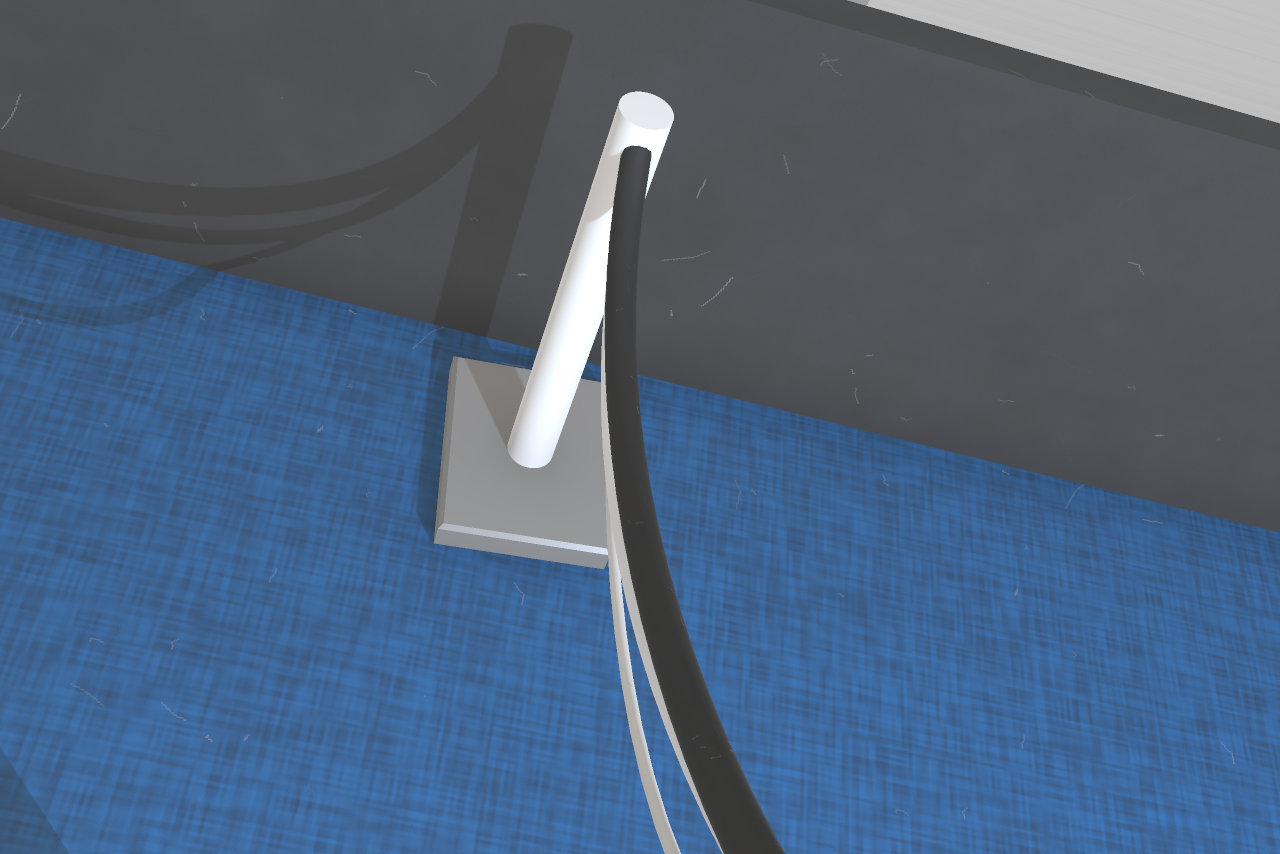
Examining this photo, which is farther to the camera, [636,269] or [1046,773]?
[1046,773]

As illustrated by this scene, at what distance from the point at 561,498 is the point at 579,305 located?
11.0cm

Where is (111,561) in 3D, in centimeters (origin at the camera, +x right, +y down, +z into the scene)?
(-21.9, 5.6, 69.9)

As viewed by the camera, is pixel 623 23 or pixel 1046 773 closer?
pixel 623 23

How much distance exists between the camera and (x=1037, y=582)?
2.718ft

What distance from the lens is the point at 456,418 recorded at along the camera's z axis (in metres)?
0.778

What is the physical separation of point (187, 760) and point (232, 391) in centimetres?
18.9

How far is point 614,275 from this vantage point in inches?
24.16

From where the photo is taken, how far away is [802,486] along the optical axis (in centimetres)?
82.8

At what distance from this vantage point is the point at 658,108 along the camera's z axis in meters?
0.630

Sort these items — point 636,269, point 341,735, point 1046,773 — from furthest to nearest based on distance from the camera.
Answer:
point 1046,773 > point 341,735 > point 636,269

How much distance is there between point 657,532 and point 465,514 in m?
0.250

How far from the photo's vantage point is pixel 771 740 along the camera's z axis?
72.9 centimetres

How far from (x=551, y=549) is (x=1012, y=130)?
27.0 cm

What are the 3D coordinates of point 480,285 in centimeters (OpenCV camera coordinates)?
(-7.7, -6.8, 81.0)

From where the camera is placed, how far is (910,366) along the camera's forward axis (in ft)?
2.713

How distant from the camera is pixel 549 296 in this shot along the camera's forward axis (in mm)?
811

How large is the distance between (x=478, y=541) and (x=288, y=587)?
85mm

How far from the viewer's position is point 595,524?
2.491ft

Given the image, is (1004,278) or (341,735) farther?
(1004,278)

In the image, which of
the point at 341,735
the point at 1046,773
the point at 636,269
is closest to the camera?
the point at 636,269

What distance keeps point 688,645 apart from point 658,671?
0.013m

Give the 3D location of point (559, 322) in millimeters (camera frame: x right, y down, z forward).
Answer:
(-34, -44, 702)
